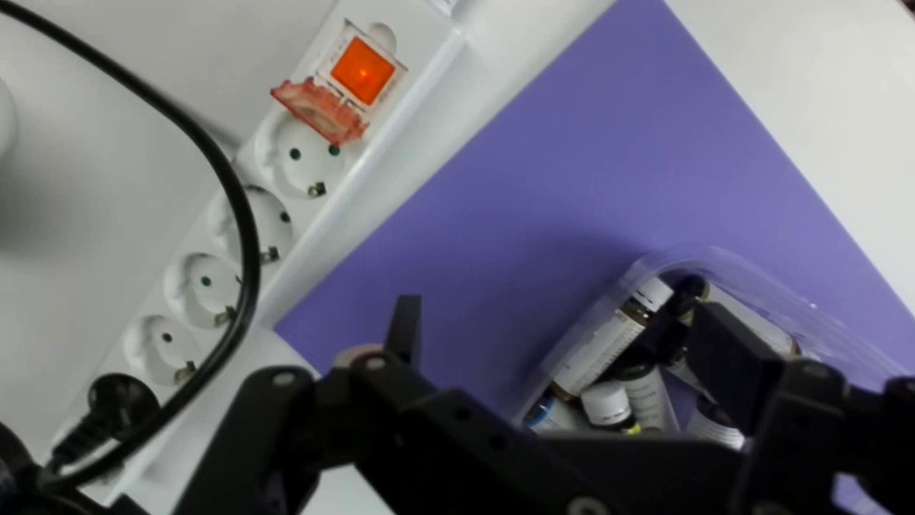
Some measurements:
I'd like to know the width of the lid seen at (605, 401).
roughly 0.8 inches

